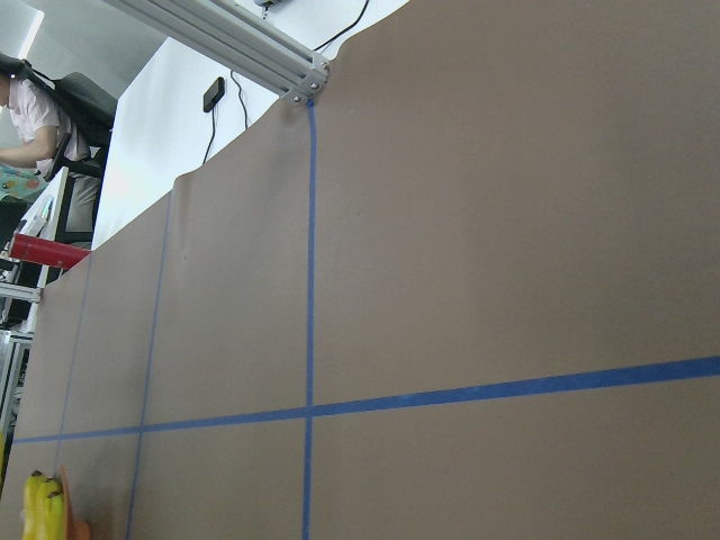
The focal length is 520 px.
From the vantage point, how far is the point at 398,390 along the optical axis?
1.420ft

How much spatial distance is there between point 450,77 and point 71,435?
0.963 metres

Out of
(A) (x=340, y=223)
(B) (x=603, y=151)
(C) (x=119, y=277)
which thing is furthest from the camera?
(C) (x=119, y=277)

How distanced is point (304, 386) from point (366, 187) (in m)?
0.210

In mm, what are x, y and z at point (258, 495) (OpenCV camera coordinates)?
(-106, 236, 538)

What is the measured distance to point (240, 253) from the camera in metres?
0.677

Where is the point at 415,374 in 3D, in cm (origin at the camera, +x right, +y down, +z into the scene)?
(4.5, 8.6, 42.4)

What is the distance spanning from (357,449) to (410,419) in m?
0.066

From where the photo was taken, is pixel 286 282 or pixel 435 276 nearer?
pixel 435 276

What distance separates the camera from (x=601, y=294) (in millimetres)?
329

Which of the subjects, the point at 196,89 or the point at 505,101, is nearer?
the point at 505,101

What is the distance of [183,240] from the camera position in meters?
0.814

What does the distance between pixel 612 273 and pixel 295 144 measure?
1.378 feet

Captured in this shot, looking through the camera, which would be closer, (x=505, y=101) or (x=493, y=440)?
(x=493, y=440)

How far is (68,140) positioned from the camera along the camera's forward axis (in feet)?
8.399

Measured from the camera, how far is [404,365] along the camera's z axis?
0.434 metres

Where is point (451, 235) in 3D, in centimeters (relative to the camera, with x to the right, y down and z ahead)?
(7.5, -2.7, 42.8)

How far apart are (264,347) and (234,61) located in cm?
31.9

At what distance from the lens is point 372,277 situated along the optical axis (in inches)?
19.12

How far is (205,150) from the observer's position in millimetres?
1094

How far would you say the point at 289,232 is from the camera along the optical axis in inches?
23.72

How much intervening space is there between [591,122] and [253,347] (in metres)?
0.422

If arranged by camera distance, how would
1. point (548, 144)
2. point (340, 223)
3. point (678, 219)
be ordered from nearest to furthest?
point (678, 219) → point (548, 144) → point (340, 223)
